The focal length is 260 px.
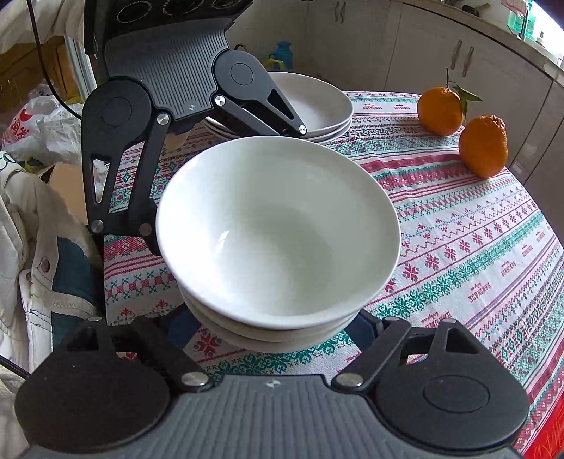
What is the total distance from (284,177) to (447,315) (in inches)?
6.85

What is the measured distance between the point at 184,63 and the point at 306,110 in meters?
0.22

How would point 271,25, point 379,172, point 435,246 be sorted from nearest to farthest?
point 435,246, point 379,172, point 271,25

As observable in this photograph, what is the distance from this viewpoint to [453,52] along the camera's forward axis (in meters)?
0.64

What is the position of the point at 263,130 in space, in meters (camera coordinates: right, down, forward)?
(-0.007, -0.076, 0.166)

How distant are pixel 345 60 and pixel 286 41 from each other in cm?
42.2

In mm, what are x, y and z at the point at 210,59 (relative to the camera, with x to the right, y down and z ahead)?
(-40, -117, 135)

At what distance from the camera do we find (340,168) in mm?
134

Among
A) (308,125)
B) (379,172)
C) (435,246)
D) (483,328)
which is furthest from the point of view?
(308,125)

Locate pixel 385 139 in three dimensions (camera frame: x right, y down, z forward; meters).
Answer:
(0.151, -0.139, 0.314)

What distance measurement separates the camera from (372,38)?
981 millimetres

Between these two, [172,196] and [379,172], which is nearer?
[172,196]

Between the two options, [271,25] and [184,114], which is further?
[271,25]

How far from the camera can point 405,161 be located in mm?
287

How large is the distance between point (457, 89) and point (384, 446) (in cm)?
43.3

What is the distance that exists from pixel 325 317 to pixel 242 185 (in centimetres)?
8.7

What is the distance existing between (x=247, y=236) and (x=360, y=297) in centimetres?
7.5

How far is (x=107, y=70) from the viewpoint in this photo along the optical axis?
100 millimetres

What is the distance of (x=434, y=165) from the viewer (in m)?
0.29

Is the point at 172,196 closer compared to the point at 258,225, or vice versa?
the point at 172,196

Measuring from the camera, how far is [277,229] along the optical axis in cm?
14.6

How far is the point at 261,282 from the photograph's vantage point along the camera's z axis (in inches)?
5.05

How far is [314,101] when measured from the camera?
0.31m
